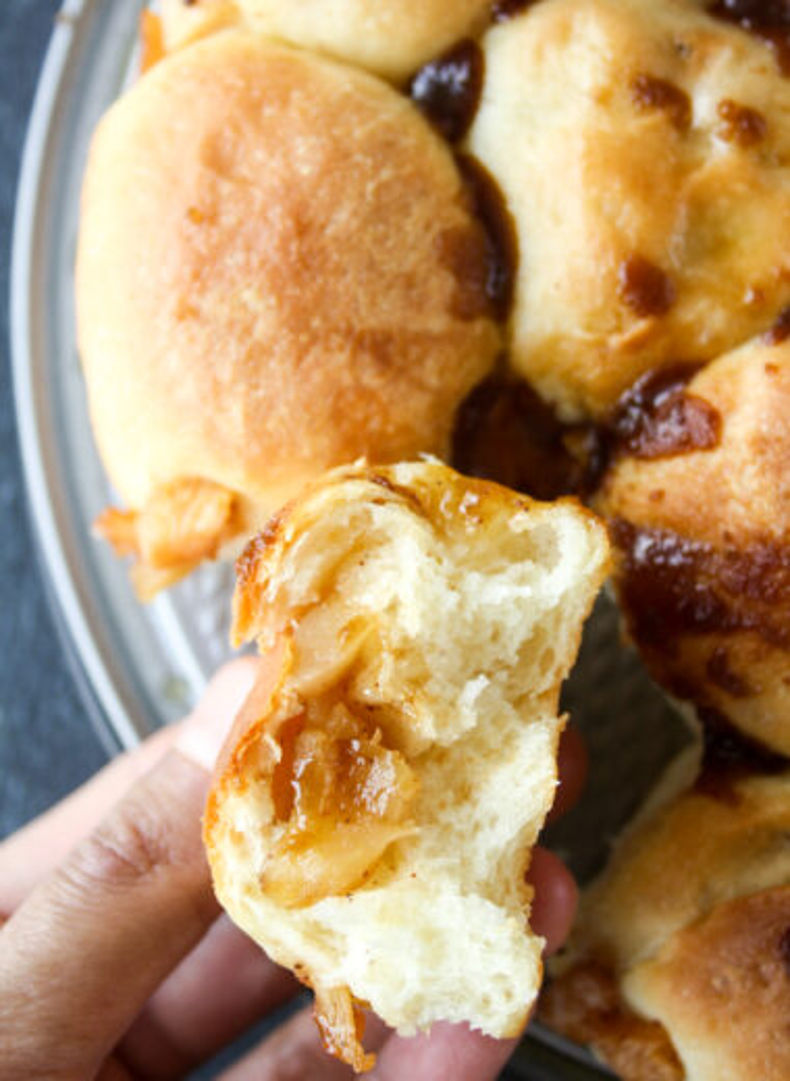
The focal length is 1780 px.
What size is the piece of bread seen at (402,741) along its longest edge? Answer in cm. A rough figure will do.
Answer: Around 8cm
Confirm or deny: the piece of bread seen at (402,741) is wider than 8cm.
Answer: No
